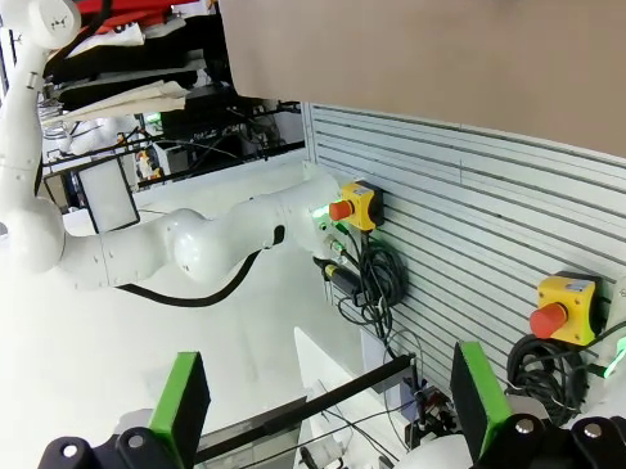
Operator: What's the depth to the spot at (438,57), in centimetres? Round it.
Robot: 49 centimetres
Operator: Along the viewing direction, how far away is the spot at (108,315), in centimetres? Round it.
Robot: 149 centimetres
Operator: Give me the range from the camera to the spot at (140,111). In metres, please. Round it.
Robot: 1.88 metres
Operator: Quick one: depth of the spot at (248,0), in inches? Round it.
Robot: 34 inches
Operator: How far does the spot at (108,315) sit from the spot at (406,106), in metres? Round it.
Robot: 1.31 metres
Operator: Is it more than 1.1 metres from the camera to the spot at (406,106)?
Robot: no
